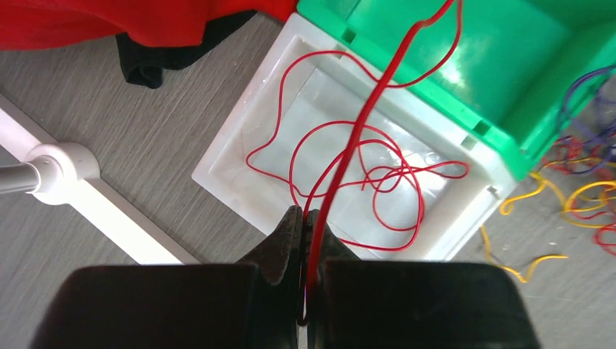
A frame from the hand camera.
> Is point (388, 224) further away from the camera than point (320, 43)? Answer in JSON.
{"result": true}
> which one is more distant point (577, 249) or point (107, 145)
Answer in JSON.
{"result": "point (107, 145)"}
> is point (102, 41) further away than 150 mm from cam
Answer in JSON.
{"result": true}
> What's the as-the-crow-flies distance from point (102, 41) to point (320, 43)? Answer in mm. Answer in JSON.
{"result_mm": 228}
